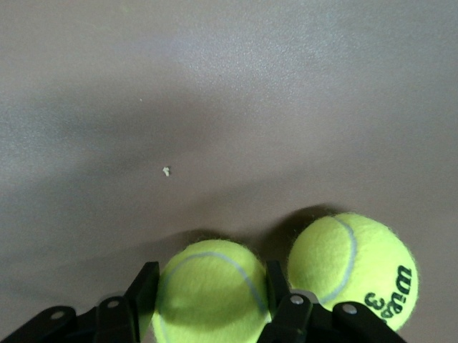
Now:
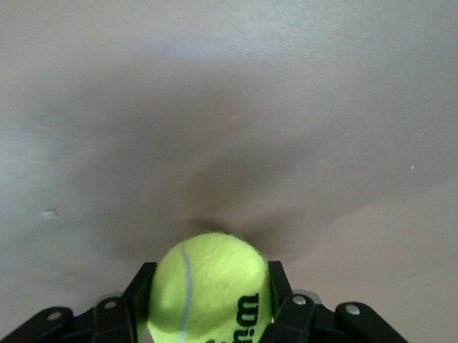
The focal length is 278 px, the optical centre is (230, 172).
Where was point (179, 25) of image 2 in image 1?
[356, 15]
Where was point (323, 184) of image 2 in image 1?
[432, 186]
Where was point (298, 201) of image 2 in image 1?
[407, 199]
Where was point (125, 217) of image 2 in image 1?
[248, 188]
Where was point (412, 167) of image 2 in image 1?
out of view
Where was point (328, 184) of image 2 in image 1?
[437, 187]
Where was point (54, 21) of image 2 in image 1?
out of view
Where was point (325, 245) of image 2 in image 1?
[417, 247]
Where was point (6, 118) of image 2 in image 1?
[171, 67]
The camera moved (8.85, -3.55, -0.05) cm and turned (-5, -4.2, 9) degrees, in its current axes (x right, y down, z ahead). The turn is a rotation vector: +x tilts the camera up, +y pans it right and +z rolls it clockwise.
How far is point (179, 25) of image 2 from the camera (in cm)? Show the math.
Same point in image 1: (356, 15)
Lens distortion: small
With the camera's turn undone = (356, 15) rotated by (5, 4.2, -9) degrees = (359, -47)
Parallax in x = 359 - 179 = 180 px
Pixels from centre = 359 - 230 = 129 px
Depth = (focal length · move right - pixels from centre · move ahead) / parallax = (278 · 8.85 - 129 · (-0.05)) / 180 = (2460.3 - (-6.45)) / 180 = 2466.75 / 180 = 13.7 cm
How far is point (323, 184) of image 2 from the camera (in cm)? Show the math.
Same point in image 1: (432, 186)
Lens distortion: small
With the camera's turn undone = (432, 186) rotated by (5, 4.2, -9) degrees = (464, 126)
Parallax in x = 464 - 323 = 141 px
Pixels from centre = 464 - 230 = 234 px
Depth = (focal length · move right - pixels from centre · move ahead) / parallax = (278 · 8.85 - 234 · (-0.05)) / 141 = (2460.3 - (-11.7)) / 141 = 2472 / 141 = 17.5 cm
